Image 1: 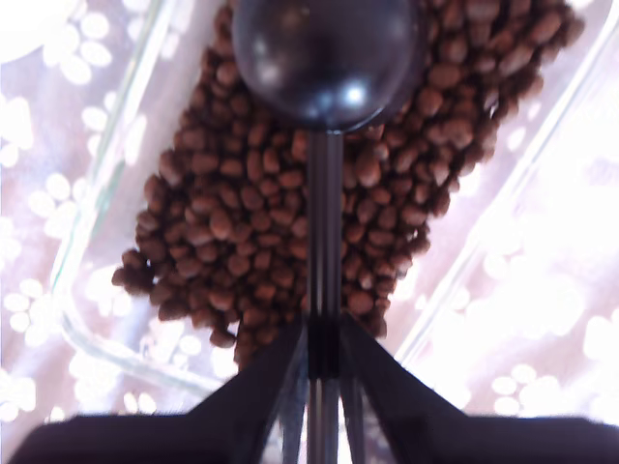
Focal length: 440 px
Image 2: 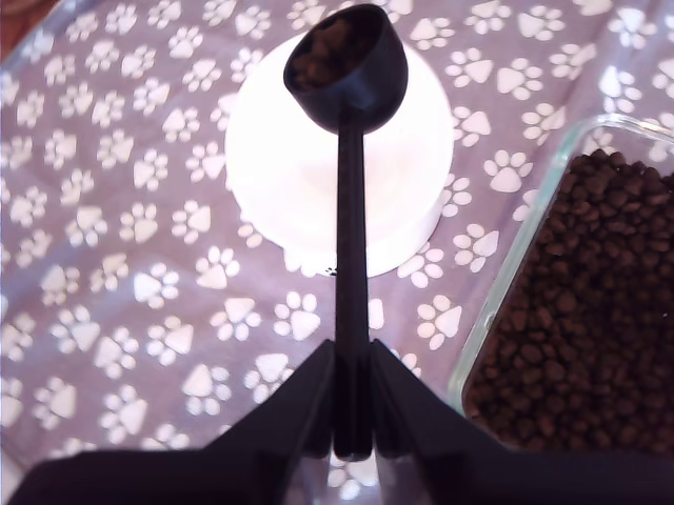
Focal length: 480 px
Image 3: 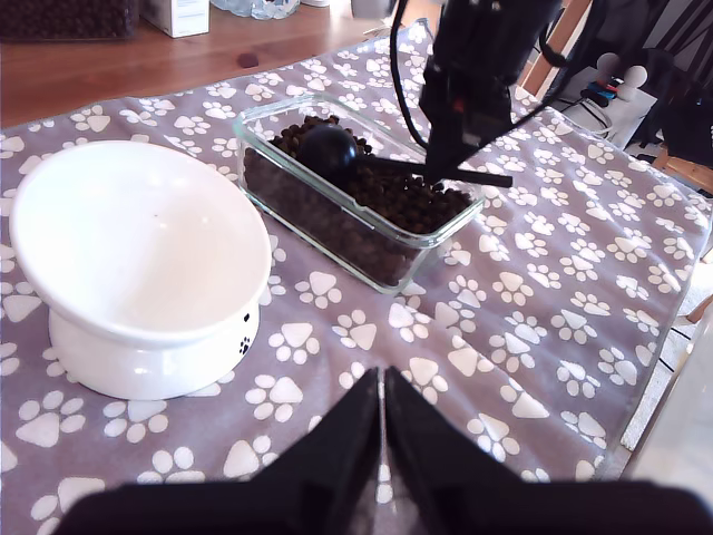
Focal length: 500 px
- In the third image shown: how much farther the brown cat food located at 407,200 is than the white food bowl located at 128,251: 112 mm
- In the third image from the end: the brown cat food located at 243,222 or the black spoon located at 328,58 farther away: the brown cat food
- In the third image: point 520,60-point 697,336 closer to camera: point 520,60
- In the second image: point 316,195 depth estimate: 293 mm
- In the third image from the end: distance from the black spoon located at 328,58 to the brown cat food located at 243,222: 73 mm
